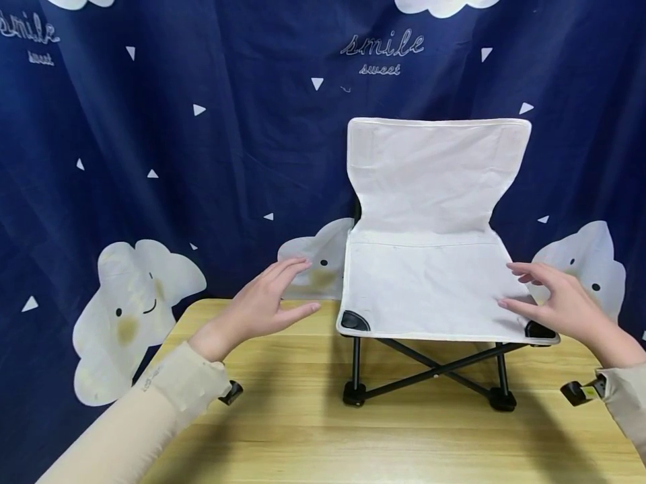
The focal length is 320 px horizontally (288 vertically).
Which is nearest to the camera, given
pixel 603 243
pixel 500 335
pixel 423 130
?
pixel 500 335

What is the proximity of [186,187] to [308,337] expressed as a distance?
0.473 meters

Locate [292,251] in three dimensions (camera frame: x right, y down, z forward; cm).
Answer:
(-7.3, 2.6, 79.0)

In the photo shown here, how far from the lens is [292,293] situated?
85.0cm

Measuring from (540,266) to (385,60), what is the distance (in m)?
0.478

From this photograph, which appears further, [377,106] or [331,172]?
[331,172]

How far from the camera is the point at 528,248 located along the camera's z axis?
72.0cm

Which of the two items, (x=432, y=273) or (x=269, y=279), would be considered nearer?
(x=269, y=279)

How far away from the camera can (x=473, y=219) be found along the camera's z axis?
0.638 meters

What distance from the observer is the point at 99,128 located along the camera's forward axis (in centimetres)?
64.7

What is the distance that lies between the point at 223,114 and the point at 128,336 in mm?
536

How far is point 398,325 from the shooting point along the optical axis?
1.556 feet

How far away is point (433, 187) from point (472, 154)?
0.098m

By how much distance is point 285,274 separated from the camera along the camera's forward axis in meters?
0.474

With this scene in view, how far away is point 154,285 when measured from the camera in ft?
2.555

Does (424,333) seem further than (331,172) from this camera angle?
No

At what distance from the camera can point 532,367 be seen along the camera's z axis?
0.623 m

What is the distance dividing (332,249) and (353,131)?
0.329 metres

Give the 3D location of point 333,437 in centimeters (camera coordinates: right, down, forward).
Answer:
(1.8, 38.1, 55.3)

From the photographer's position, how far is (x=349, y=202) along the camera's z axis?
72.1 cm

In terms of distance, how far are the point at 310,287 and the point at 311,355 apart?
0.195 metres

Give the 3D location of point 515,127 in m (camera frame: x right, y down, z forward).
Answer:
(0.339, -0.225, 0.528)

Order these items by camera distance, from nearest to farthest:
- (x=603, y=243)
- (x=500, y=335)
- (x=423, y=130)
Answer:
1. (x=500, y=335)
2. (x=423, y=130)
3. (x=603, y=243)
